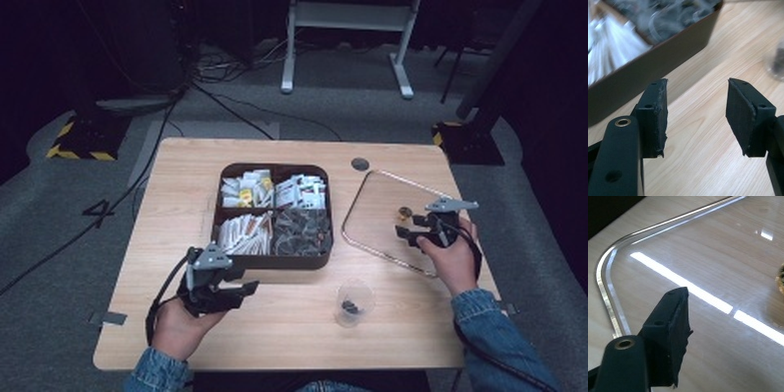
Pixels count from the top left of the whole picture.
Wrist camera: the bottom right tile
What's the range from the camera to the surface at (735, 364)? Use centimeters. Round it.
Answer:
14
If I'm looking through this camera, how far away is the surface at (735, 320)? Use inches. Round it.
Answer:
6
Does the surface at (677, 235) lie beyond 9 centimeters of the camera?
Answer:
yes
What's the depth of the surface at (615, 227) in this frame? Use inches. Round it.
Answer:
9
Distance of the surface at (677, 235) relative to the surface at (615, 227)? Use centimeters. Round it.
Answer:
6
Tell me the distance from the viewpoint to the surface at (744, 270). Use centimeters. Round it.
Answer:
17
